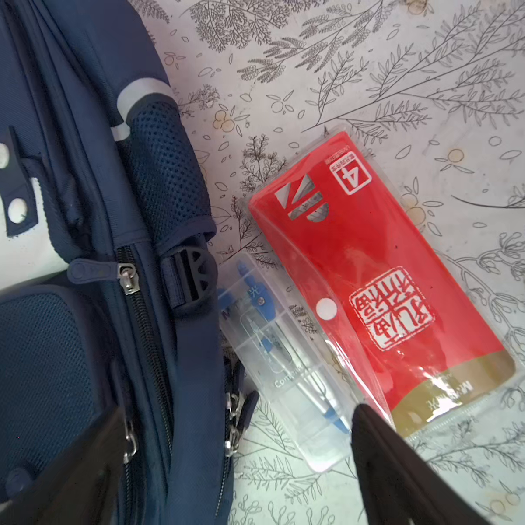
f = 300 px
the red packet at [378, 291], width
Roughly 7.7 centimetres.
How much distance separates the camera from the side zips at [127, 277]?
Roughly 13.4 centimetres.
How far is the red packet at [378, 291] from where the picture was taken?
Roughly 17.5 centimetres.
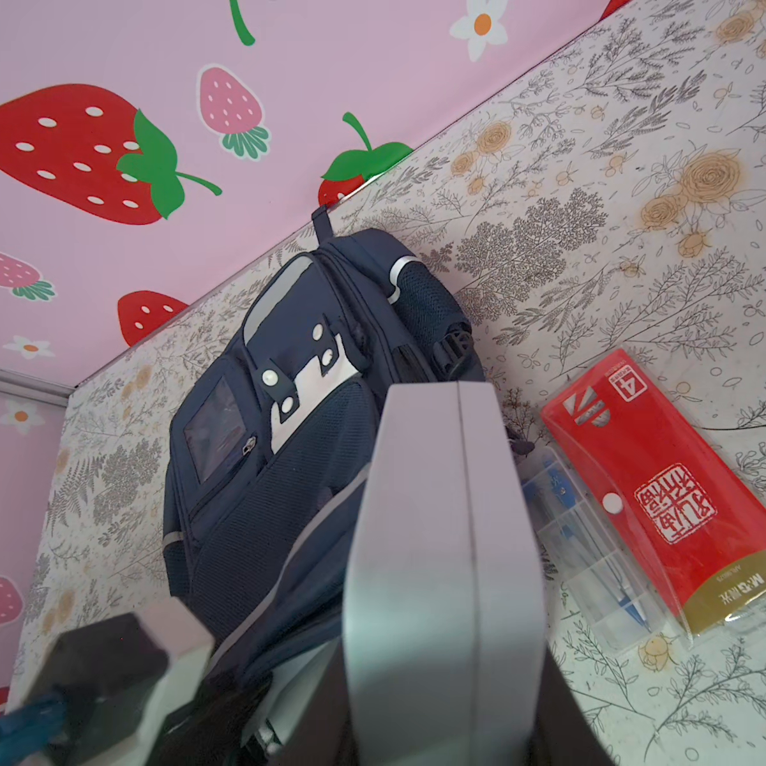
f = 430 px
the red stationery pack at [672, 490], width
Roughly 7.8 centimetres.
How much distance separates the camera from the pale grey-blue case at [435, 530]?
Roughly 6.8 centimetres.
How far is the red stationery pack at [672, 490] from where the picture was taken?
Roughly 27.8 centimetres.
